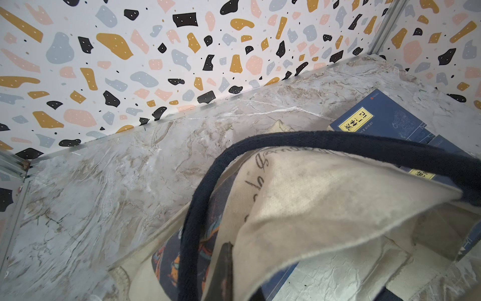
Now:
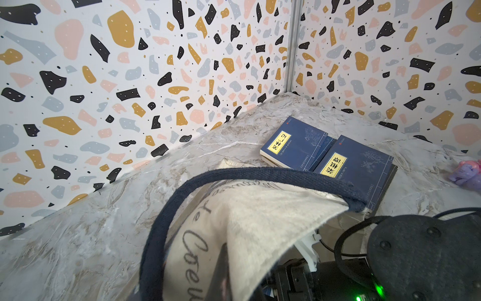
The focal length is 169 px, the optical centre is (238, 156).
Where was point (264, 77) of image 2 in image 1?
[351, 27]
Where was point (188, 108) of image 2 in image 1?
[247, 52]
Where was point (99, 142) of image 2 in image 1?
[149, 74]
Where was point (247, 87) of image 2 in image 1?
[324, 37]
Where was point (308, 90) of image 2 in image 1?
[405, 57]
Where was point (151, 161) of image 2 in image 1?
[196, 107]
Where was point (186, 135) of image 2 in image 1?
[236, 85]
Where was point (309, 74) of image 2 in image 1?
[418, 32]
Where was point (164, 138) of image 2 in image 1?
[213, 83]
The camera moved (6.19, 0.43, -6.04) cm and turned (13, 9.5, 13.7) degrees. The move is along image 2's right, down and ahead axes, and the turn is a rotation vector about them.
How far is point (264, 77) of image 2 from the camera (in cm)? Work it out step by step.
In image 1: (351, 27)
Lens distortion: small, but non-square pixels can throw off triangulation
Depth: about 75.1 cm
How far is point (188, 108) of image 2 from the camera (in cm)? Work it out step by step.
In image 1: (247, 52)
Lens distortion: small, but non-square pixels can throw off triangulation
Depth: about 58.5 cm
